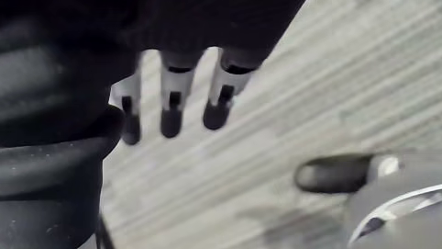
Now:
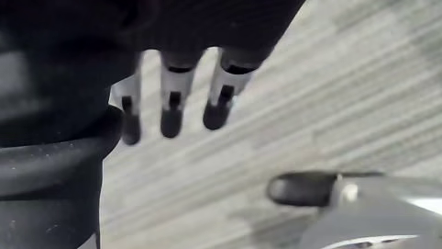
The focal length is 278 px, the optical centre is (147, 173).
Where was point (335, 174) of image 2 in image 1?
[369, 155]
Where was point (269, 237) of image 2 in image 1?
[300, 228]
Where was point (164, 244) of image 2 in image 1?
[187, 244]
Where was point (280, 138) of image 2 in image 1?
[304, 122]
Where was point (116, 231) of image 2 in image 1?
[135, 233]
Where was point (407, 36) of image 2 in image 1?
[434, 4]
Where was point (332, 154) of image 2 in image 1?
[364, 135]
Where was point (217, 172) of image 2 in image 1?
[239, 163]
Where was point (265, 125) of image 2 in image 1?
[287, 110]
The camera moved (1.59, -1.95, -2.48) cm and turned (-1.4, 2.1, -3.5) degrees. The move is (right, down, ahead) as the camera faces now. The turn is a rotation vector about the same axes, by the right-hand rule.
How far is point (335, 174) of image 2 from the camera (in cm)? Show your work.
Same point in image 1: (369, 155)
Lens distortion: small
With the camera's turn undone = (369, 155) rotated by (1.4, -2.1, 3.5) degrees = (354, 162)
Disparity in x = 354 − 335 = 19 px
Pixels from centre = 354 − 147 = 207 px
Depth = (focal length × move right − pixels from centre × move ahead) ÷ disparity = (278 × 1.59 − 207 × (-2.48)) ÷ 19 = (442.02 − (-513.36)) ÷ 19 = 955.38 ÷ 19 = 50.3 cm
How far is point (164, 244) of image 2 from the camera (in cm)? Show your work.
Same point in image 1: (187, 244)
Lens distortion: small
With the camera's turn undone = (187, 244) rotated by (1.4, -2.1, 3.5) degrees = (172, 238)
Disparity in x = 172 − 164 = 8 px, too small to triangulate
Depth ≈ 63.8 cm
